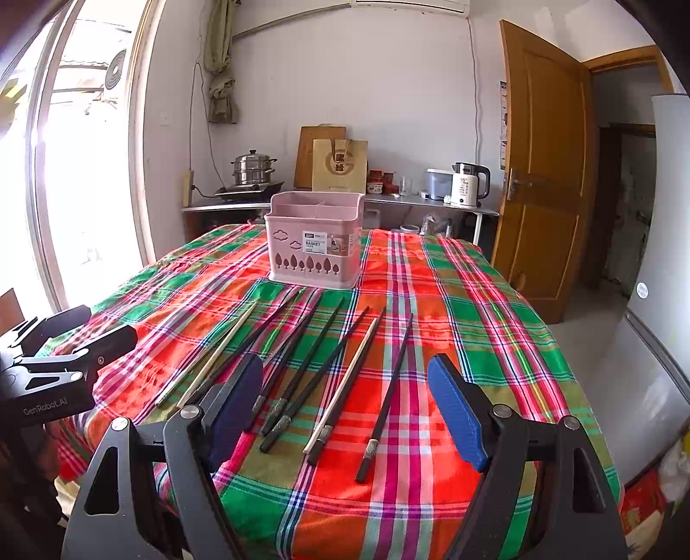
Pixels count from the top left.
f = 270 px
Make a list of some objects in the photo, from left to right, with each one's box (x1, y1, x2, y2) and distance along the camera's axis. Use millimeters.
1. black chopstick: [186, 290, 302, 404], 207 mm
2. stainless steel pot: [233, 150, 277, 185], 1416 mm
3. black chopstick: [244, 292, 323, 432], 304 mm
4. black chopstick: [259, 306, 369, 453], 210 mm
5. black chopstick: [260, 298, 344, 436], 200 mm
6. pink plastic basket: [265, 192, 364, 289], 391 mm
7. brown cutting board: [293, 125, 347, 189], 1641 mm
8. black chopstick: [307, 306, 386, 466], 169 mm
9. brown paper bag: [312, 139, 368, 193], 1397 mm
10. black chopstick: [355, 315, 413, 483], 176 mm
11. electric kettle: [450, 162, 490, 208], 1190 mm

